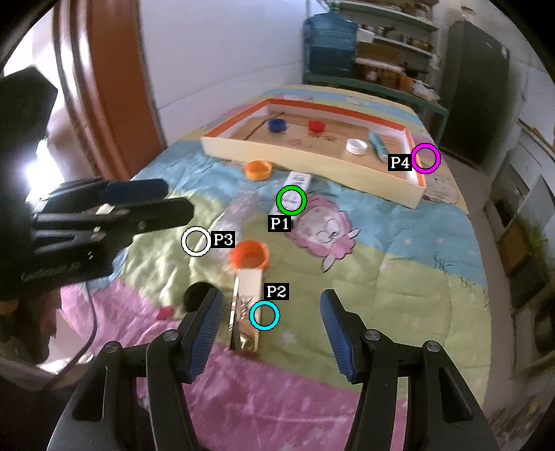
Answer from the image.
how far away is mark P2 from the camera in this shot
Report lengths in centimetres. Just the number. 14.7
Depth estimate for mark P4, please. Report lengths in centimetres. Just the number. 30.1
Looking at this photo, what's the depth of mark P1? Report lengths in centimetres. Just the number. 20.7
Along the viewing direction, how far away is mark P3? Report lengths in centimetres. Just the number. 19.3
